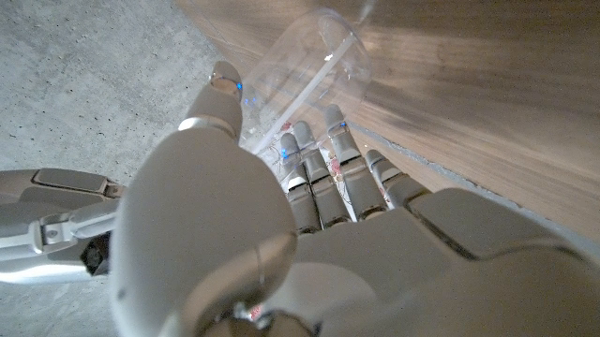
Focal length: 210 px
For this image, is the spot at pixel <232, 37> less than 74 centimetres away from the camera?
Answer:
yes
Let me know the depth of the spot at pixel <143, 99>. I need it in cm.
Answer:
about 62.7 centimetres
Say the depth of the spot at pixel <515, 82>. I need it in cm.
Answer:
about 9.3 centimetres
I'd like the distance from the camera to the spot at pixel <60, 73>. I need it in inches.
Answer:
about 20.2 inches
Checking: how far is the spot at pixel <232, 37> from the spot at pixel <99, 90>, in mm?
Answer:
about 445 millimetres
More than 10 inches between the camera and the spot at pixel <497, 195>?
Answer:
no
